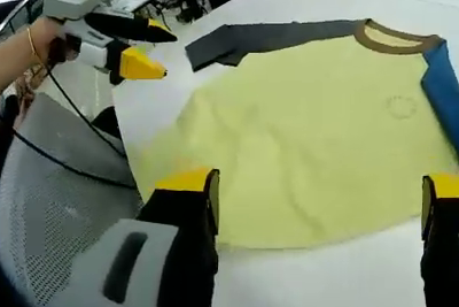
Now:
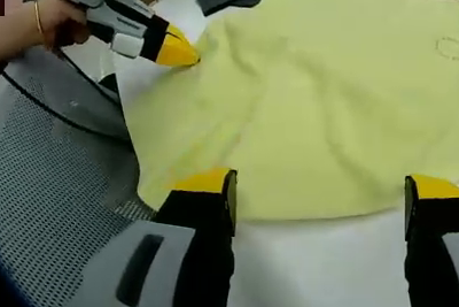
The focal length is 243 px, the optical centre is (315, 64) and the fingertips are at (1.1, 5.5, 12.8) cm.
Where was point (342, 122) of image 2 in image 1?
[300, 182]
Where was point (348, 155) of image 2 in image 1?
[303, 209]
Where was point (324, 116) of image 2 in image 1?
[285, 176]
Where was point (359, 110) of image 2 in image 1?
[314, 171]
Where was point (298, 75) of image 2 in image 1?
[265, 141]
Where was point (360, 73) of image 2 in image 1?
[318, 136]
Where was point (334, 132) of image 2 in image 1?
[293, 189]
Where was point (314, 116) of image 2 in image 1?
[278, 176]
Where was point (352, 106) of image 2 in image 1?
[309, 167]
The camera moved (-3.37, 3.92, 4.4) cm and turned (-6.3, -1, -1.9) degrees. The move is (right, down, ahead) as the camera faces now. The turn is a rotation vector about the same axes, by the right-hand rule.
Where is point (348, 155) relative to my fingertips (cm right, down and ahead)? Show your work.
Same point in image 1: (303, 209)
Lens distortion: too large to triangulate
Depth ≈ 14.7 cm
Right of the camera ≈ 2.1 cm
Down from the camera ≈ 5.8 cm
Offset = (right, down, depth) − fingertips = (2.1, 5.8, 14.7) − (1.1, 5.5, 12.8) = (1.0, 0.3, 1.9) cm
Between the fingers? no
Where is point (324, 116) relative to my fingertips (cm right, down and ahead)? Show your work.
Same point in image 1: (285, 176)
Lens distortion: too large to triangulate
Depth ≈ 17.3 cm
Right of the camera = (x − centre x) × depth ÷ focal length = (324 − 315) × 17.3 ÷ 243 = 0.6 cm
Down from the camera = (y − centre y) × depth ÷ focal length = (116 − 64) × 17.3 ÷ 243 = 3.7 cm
Offset = (right, down, depth) − fingertips = (0.6, 3.7, 17.3) − (1.1, 5.5, 12.8) = (-0.5, -1.8, 4.5) cm
Between the fingers? no
